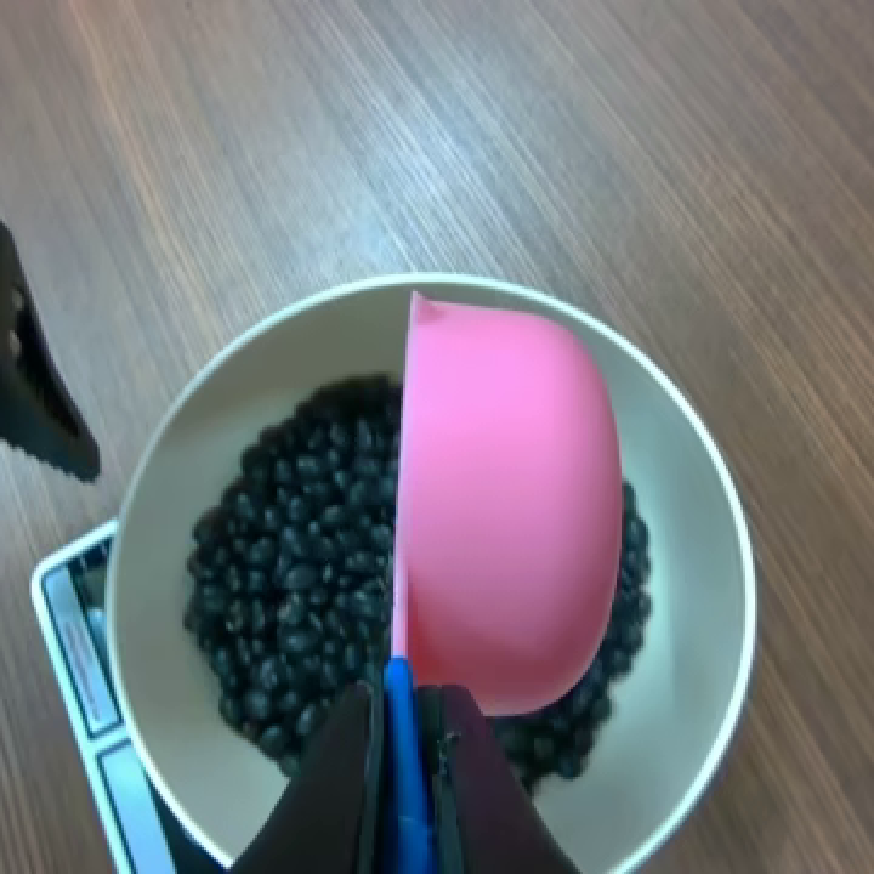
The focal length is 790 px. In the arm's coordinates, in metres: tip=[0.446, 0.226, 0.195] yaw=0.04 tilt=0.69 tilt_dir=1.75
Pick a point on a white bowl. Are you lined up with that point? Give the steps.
White bowl: pixel (615, 812)
Going straight down, the gripper lands at: (408, 723)
Error right in the image ≈ 0.039 m
Error up in the image ≈ -0.032 m
Image right, in the arm's axes = (cos(yaw), sin(yaw)) = (cos(0.04), sin(0.04)) = (0.999, 0.040)
Image up, in the arm's axes = (-sin(yaw), cos(yaw)) = (-0.040, 0.999)
Move = error right · image right + error up · image up = 0.039 · (0.999, 0.040) + (-0.032) · (-0.040, 0.999) = (0.040, -0.030) m
New position = tip + move = (0.446, 0.226) + (0.040, -0.030) = (0.486, 0.196) m
Distance to move = √(0.040² + (-0.030)²) = 0.050 m
Lined up (within 0.02 m)? 0.050 ≥ 0.02, so no
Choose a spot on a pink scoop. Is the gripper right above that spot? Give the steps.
Pink scoop: pixel (511, 472)
Going straight down, the gripper lands at: (408, 723)
Error right in the image ≈ 0.013 m
Error up in the image ≈ 0.035 m
Image right, in the arm's axes = (cos(yaw), sin(yaw)) = (cos(0.04), sin(0.04)) = (0.999, 0.040)
Image up, in the arm's axes = (-sin(yaw), cos(yaw)) = (-0.040, 0.999)
Move = error right · image right + error up · image up = 0.013 · (0.999, 0.040) + 0.035 · (-0.040, 0.999) = (0.012, 0.035) m
New position = tip + move = (0.446, 0.226) + (0.012, 0.035) = (0.458, 0.261) m
Distance to move = √(0.012² + 0.035²) = 0.037 m
Lined up (within 0.02 m)? 0.037 ≥ 0.02, so no
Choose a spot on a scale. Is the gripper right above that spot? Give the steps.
Scale: pixel (129, 821)
Going straight down, the gripper lands at: (408, 723)
Error right in the image ≈ -0.124 m
Error up in the image ≈ -0.054 m
Image right, in the arm's axes = (cos(yaw), sin(yaw)) = (cos(0.04), sin(0.04)) = (0.999, 0.040)
Image up, in the arm's axes = (-sin(yaw), cos(yaw)) = (-0.040, 0.999)
Move = error right · image right + error up · image up = -0.124 · (0.999, 0.040) + (-0.054) · (-0.040, 0.999) = (-0.122, -0.059) m
New position = tip + move = (0.446, 0.226) + (-0.122, -0.059) = (0.324, 0.167) m
Distance to move = √((-0.122)² + (-0.059)²) = 0.136 m
Lined up (within 0.02 m)? 0.136 ≥ 0.02, so no
